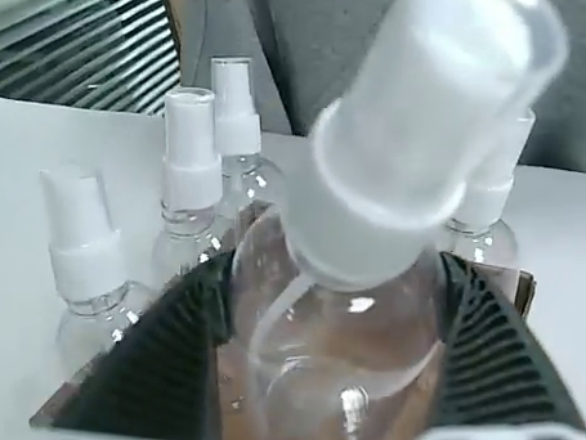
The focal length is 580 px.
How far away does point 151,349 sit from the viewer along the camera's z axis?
10.0 cm

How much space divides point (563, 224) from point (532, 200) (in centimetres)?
3.1

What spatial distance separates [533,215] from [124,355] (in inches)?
13.89

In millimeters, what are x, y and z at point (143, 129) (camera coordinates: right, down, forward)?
(-131, -80, 521)

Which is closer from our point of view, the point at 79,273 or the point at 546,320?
the point at 79,273

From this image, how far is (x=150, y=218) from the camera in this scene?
0.418 m

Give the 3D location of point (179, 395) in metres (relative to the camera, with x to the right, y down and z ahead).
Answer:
(-0.017, 0.027, 0.092)

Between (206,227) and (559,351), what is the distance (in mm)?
196

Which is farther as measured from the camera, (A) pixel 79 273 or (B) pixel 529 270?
(B) pixel 529 270

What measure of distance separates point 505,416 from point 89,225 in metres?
0.150

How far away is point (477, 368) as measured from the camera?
0.306 ft

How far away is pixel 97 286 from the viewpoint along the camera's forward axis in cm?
20.0

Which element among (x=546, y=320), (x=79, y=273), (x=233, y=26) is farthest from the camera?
(x=233, y=26)

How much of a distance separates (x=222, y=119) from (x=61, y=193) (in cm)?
8.6

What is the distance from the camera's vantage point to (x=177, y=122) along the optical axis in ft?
0.725

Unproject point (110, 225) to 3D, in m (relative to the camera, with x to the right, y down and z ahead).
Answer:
(-0.062, 0.002, 0.203)

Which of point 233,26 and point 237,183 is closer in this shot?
point 237,183

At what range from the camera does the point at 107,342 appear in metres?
0.209

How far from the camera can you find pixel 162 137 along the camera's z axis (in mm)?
508

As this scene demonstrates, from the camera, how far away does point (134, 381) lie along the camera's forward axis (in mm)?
93

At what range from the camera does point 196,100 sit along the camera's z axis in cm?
21.9

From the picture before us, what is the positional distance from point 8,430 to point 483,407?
0.272m

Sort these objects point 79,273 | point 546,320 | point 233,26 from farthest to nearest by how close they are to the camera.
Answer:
point 233,26
point 546,320
point 79,273
